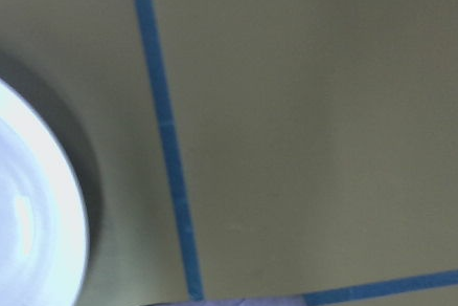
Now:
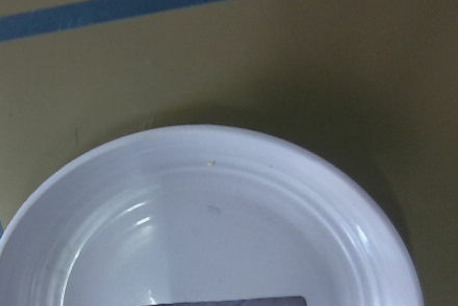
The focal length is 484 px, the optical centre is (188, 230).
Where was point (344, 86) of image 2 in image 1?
[28, 21]
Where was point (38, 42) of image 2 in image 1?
out of view
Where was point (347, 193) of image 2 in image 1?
[19, 99]
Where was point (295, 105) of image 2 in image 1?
out of view
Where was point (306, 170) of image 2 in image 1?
out of view
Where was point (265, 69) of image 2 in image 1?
out of view
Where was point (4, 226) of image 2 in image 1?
out of view
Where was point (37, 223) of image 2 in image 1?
out of view
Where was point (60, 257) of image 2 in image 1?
out of view
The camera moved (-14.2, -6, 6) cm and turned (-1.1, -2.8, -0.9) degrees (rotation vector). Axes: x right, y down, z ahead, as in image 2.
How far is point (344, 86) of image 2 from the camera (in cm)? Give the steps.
Same point in image 1: (28, 21)
Lens distortion: small
Without the rotation = (28, 21) rotated by (1.1, 2.8, 0.9) degrees = (56, 11)
Disparity in x = 56 - 344 = -288 px
Pixels from centre = 56 - 188 = -132 px
Depth = (focal length · move right - pixels from centre · move ahead) / disparity = (484 · (-14.2) - (-132) · 6) / (-288) = (-6872.8 - (-792)) / (-288) = -6080.8 / (-288) = 21.1 cm
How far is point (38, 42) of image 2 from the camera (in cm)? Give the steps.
Same point in image 1: out of view, so can't triangulate
Estimated depth ≈ 21.0 cm
